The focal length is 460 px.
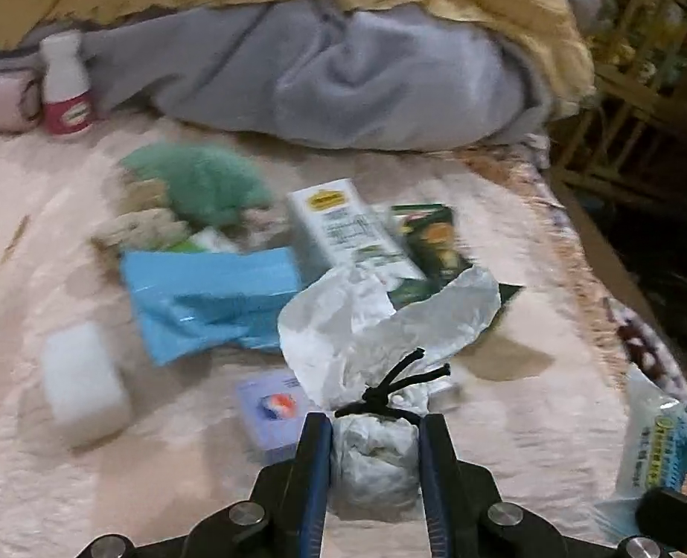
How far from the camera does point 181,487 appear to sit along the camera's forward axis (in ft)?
0.644

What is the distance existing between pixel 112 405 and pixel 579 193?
1.234m

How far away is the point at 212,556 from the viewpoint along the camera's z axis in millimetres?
64

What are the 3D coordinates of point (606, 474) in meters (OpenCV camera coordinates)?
(0.155, 0.113, 0.221)

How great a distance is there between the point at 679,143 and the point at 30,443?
146.5 centimetres

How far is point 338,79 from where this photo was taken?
333 millimetres

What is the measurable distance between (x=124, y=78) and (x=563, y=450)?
0.468m

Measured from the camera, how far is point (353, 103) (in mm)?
337

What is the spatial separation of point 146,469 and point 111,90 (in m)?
0.360

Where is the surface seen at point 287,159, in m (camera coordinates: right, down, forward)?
(-0.050, -0.107, 0.399)

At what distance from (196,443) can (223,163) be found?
0.608ft

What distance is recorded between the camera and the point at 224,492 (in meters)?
0.199

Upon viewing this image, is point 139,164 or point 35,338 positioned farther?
point 139,164

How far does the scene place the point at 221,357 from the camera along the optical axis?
258 mm

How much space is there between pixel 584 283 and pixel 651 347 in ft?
0.254

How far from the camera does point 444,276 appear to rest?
0.259m

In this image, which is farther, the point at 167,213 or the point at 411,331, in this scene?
the point at 167,213

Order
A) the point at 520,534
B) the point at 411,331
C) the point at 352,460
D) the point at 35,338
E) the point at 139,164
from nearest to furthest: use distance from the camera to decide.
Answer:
the point at 520,534 < the point at 352,460 < the point at 411,331 < the point at 35,338 < the point at 139,164

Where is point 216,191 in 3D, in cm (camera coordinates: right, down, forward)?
(-8.7, -6.0, 30.1)

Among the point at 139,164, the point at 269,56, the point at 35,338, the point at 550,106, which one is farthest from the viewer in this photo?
the point at 550,106

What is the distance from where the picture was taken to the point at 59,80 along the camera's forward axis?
0.351 m

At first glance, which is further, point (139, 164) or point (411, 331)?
point (139, 164)

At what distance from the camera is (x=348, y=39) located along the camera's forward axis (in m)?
0.323
